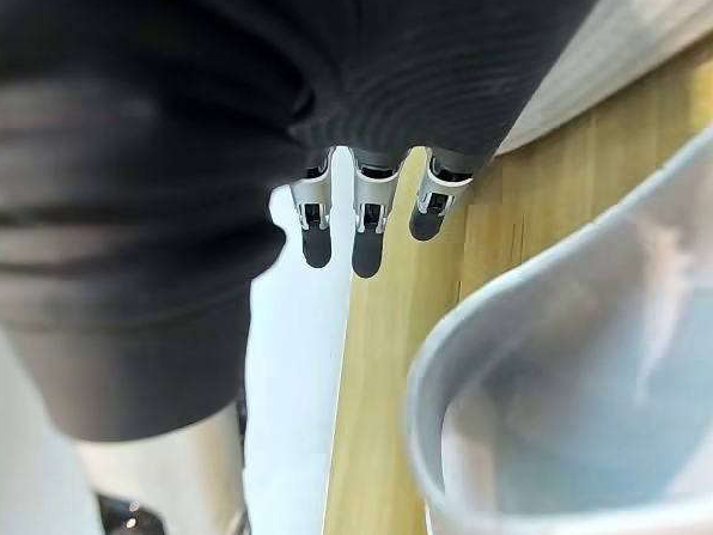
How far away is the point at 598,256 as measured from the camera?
125mm

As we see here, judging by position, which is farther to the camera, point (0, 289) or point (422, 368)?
point (422, 368)

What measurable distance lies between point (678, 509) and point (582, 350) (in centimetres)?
5.0

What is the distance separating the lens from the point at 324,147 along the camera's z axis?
70 millimetres

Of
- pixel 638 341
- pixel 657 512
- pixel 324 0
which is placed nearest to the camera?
pixel 324 0

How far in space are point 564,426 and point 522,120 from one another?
11.3 centimetres

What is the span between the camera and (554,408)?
128 mm

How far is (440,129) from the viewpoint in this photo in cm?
7.0

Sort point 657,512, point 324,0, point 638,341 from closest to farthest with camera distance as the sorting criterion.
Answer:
point 324,0
point 657,512
point 638,341

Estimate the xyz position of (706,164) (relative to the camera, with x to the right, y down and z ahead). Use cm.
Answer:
(9.5, -2.8, 10.2)

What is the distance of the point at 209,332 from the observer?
0.174ft

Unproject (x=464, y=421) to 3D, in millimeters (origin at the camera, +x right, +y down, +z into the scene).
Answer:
(30, 43, 102)

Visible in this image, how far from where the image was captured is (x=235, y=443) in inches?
2.43

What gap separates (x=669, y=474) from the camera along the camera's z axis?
0.339 feet

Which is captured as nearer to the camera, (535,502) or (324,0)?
(324,0)

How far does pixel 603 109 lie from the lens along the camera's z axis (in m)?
0.133

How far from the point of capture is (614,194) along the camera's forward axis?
14.0cm

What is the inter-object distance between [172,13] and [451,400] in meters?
0.106

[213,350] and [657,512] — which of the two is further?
[657,512]

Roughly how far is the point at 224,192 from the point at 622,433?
13.5cm

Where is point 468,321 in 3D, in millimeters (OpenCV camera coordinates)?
(34, 16, 110)

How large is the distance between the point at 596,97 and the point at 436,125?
0.089 meters

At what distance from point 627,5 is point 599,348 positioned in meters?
0.105
